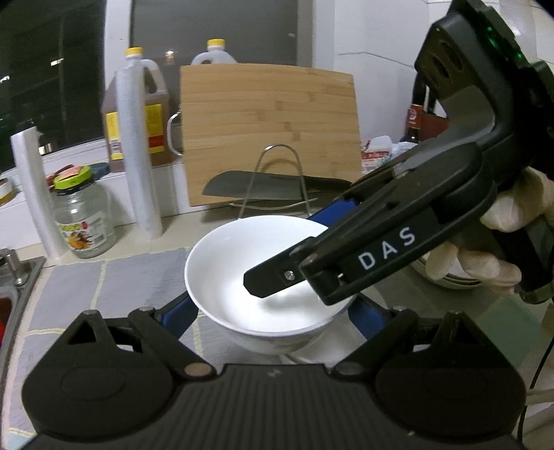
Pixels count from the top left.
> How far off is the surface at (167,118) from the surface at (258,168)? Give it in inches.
Roughly 7.8 in in a straight line.
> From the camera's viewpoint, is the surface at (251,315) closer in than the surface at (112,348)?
No
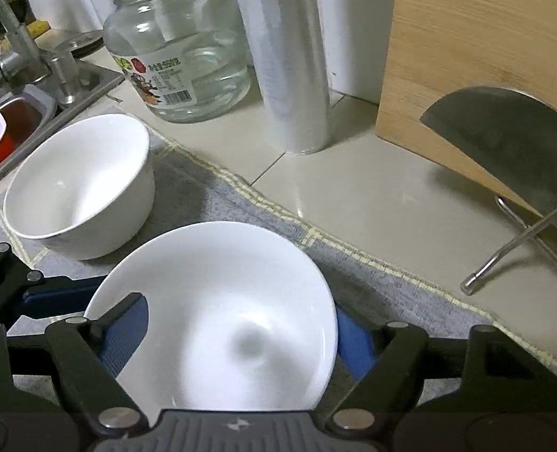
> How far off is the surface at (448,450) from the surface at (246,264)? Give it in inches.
Roughly 4.8 in in a straight line.
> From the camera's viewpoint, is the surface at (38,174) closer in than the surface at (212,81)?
Yes
